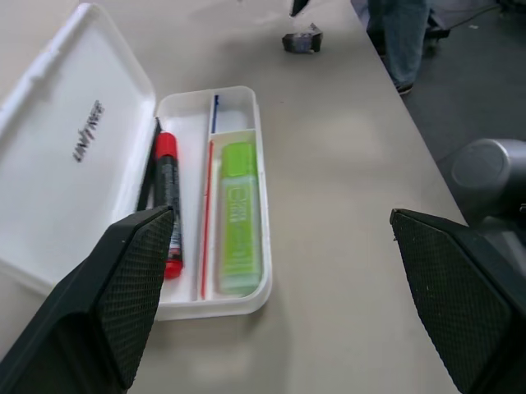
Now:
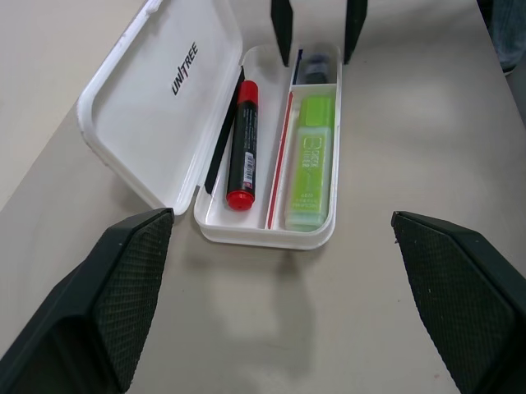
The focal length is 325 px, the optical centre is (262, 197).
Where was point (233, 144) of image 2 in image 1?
[154, 205]
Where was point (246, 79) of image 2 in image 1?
[163, 131]
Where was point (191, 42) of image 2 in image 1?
[94, 100]
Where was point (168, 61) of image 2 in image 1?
[67, 124]
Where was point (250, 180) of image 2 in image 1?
[177, 245]
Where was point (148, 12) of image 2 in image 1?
[32, 80]
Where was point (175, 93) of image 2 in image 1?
[78, 160]
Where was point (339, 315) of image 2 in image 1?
[290, 384]
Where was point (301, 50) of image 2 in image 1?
[217, 96]
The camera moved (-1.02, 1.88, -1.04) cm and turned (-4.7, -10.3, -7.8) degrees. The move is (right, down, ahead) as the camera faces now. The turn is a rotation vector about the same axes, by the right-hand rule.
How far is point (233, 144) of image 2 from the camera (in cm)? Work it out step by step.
Match in image 1: (154, 205)
Lens distortion: small
With the camera's turn undone = (154, 205) rotated by (4.7, 10.3, 7.8) degrees = (217, 168)
Disparity in y = 168 - 144 = 24 px
Pixels from centre = 168 - 197 = -29 px
Depth = (focal length * move down - pixels from centre * move ahead) / disparity = (325 * 1.88 - (-29) * (-1.04)) / 24 = (611 - 30.16) / 24 = 580.84 / 24 = 24.2 cm
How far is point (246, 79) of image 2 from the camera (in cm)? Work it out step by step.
Match in image 1: (163, 131)
Lens distortion: small
With the camera's turn undone = (163, 131) rotated by (4.7, 10.3, 7.8) degrees = (234, 97)
Disparity in y = 97 - 79 = 18 px
Pixels from centre = 97 - 197 = -100 px
Depth = (focal length * move down - pixels from centre * move ahead) / disparity = (325 * 1.88 - (-100) * (-1.04)) / 18 = (611 - 104) / 18 = 507 / 18 = 28.2 cm
